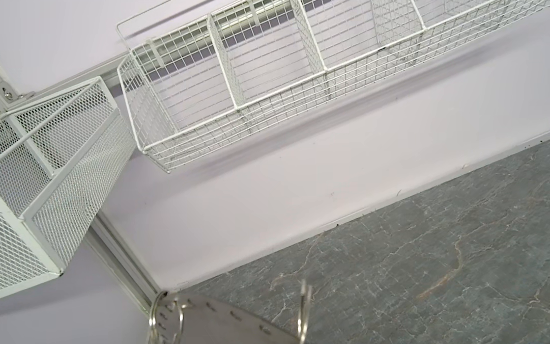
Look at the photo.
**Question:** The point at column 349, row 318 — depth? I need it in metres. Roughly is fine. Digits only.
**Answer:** 0.48

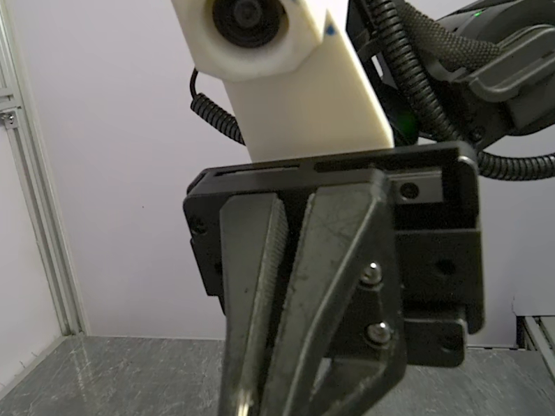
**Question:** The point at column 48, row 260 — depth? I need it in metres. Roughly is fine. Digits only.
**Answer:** 0.79

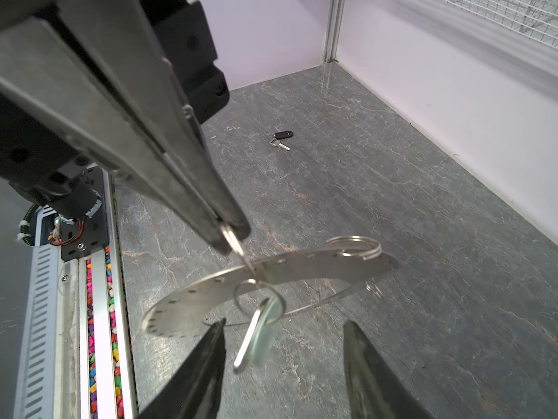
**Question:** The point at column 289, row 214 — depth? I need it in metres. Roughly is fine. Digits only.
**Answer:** 0.46

